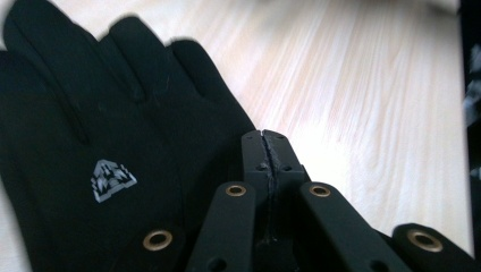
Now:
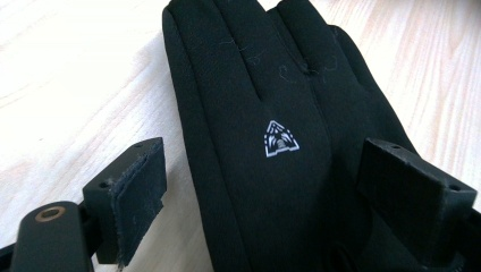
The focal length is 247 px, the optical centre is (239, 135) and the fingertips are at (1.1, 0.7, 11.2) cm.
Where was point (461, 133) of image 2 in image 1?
[400, 140]
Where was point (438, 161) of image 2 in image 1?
[380, 171]
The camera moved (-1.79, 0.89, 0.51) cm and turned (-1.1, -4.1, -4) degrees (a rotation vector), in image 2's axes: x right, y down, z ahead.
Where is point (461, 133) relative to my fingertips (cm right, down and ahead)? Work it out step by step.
In image 1: (400, 140)
Lens distortion: small
Without the rotation = (400, 140) rotated by (1.1, 4.1, 4) degrees = (426, 148)
Disparity in x = 426 - 461 = -35 px
Pixels from centre = 426 - 239 = 187 px
Depth = (focal length * move right - pixels from centre * move ahead) / disparity = (247 * (-1.79) - 187 * 0.51) / (-35) = (-442.13 - 95.37) / (-35) = -537.5 / (-35) = 15.4 cm
Right of the camera ≈ 14.0 cm
Down from the camera ≈ -0.1 cm
From the fingertips = (right, down, depth) - fingertips = (14.0, -0.1, 15.4) - (1.1, 0.7, 11.2) = (12.9, -0.8, 4.2) cm
Is that point where the fingertips would close? no
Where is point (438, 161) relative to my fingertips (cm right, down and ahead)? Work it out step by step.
In image 1: (380, 171)
Lens distortion: small
Without the rotation = (380, 171) rotated by (1.1, 4.1, 4) degrees = (401, 178)
Disparity in x = 401 - 438 = -37 px
Pixels from centre = 401 - 239 = 162 px
Depth = (focal length * move right - pixels from centre * move ahead) / disparity = (247 * (-1.79) - 162 * 0.51) / (-37) = (-442.13 - 82.62) / (-37) = -524.75 / (-37) = 14.2 cm
Right of the camera ≈ 11.6 cm
Down from the camera ≈ 1.5 cm
From the fingertips = (right, down, depth) - fingertips = (11.6, 1.5, 14.2) - (1.1, 0.7, 11.2) = (10.5, 0.8, 3.0) cm
Is that point where the fingertips would close? no
